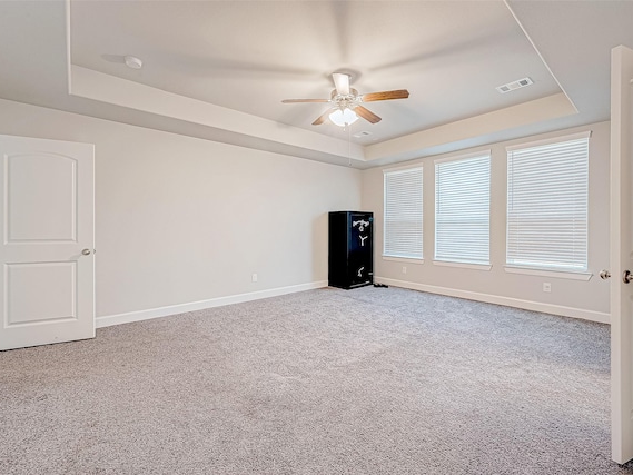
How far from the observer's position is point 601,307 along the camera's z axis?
13.4 feet

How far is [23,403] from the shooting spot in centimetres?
212

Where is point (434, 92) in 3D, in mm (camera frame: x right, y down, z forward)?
(1310, -1609, 3789)

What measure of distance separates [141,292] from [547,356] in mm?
4332

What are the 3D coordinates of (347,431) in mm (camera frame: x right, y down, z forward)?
(170, 1065, 1865)

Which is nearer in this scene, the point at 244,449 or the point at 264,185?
the point at 244,449

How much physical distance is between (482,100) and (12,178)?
4.94 m

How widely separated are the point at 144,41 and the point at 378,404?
3278 millimetres

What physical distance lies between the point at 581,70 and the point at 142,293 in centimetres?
492

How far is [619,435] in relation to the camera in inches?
63.6

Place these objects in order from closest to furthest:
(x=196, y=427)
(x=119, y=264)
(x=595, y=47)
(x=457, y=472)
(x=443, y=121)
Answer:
(x=457, y=472) < (x=196, y=427) < (x=595, y=47) < (x=119, y=264) < (x=443, y=121)

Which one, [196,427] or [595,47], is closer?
[196,427]

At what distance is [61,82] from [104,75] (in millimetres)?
482

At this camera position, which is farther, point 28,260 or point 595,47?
point 28,260

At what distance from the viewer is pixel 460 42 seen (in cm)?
279

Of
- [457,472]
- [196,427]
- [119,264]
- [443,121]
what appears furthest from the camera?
[443,121]

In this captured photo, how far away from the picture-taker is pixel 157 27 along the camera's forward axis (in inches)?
101

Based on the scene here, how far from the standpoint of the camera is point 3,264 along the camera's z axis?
302 cm

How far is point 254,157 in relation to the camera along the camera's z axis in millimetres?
5206

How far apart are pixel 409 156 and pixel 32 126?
5.04m

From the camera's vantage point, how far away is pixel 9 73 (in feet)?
9.00

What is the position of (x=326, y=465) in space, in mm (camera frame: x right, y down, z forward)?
(46, 1071, 1590)

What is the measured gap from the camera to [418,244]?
600cm
